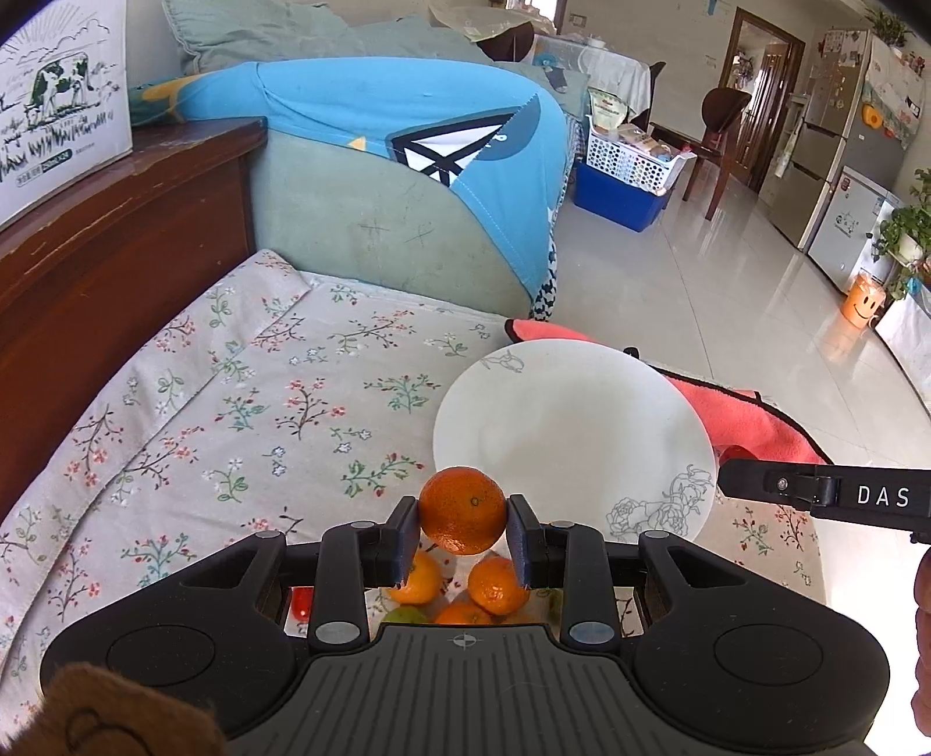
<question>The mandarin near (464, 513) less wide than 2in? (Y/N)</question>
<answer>Y</answer>
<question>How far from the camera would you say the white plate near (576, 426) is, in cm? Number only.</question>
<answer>32.4</answer>
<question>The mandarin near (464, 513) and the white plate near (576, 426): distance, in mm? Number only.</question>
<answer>205</answer>
